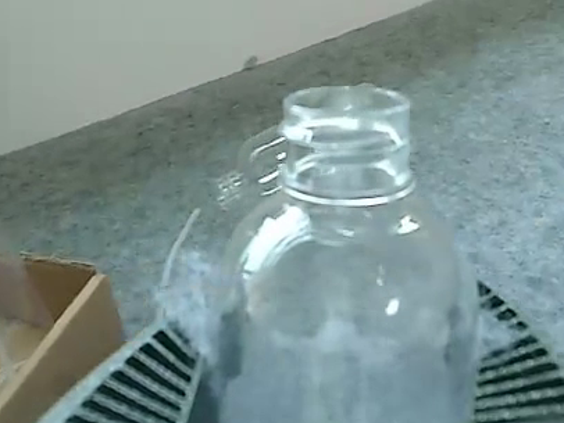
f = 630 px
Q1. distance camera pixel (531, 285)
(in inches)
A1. Looks like 10.8 inches.

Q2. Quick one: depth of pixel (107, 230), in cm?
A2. The camera is 36.4 centimetres from pixel (107, 230).

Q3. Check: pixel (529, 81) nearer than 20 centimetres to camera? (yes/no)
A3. no

